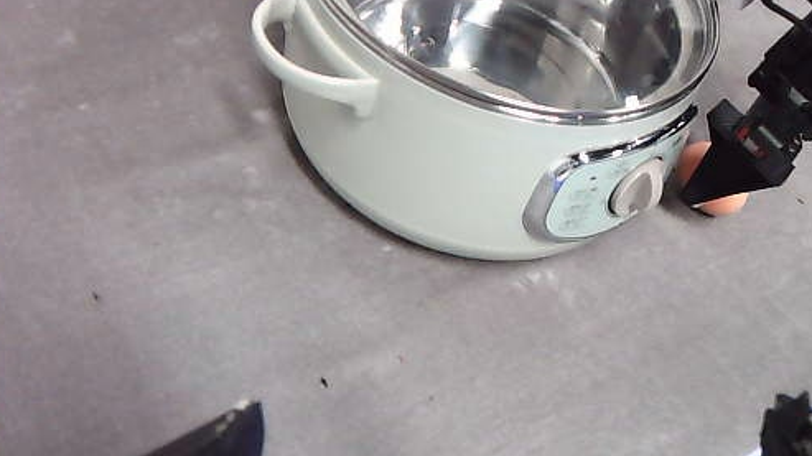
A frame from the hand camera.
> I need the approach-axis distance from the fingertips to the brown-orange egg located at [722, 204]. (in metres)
Around 0.396 m forward.
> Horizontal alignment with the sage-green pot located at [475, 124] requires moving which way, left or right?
Pretty sure it's left.
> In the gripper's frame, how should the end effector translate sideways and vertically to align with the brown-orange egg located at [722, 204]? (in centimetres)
Move 14.4 cm right and 6.8 cm down.
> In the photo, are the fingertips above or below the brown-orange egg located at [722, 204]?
The fingertips appear below the brown-orange egg located at [722, 204] in the photo.
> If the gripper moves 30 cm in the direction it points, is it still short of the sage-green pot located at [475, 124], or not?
no
